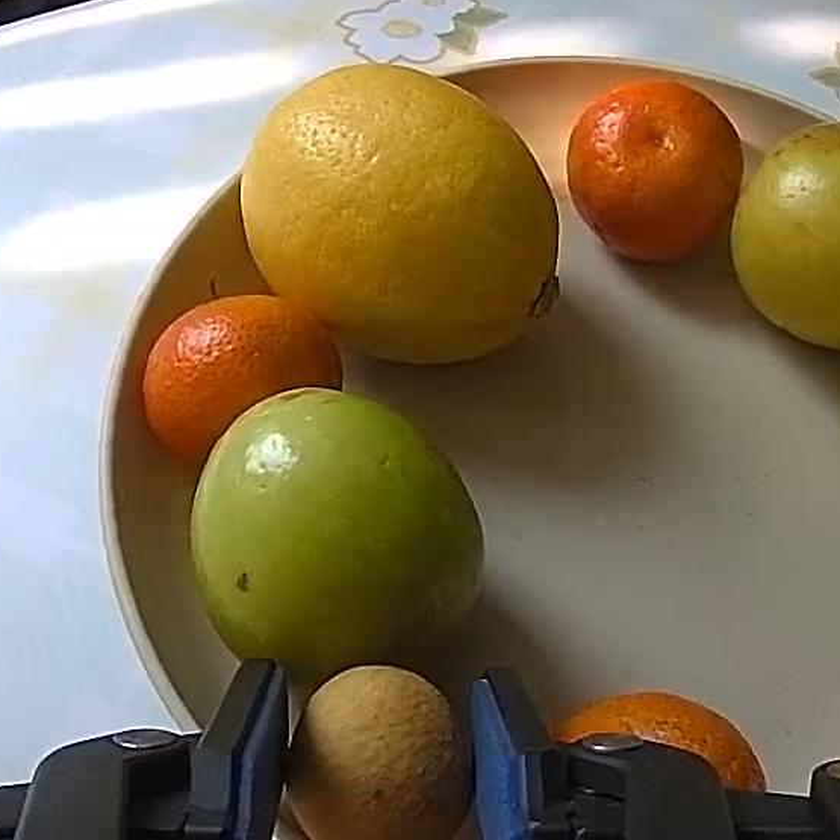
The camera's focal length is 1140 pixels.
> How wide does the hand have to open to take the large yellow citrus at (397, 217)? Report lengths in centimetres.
6.3
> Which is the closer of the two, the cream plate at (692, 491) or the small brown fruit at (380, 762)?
small brown fruit
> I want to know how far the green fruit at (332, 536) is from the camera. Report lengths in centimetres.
16.4
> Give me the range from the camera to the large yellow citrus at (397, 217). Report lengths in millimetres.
194
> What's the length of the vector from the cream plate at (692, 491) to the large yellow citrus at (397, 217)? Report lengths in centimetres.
7.9
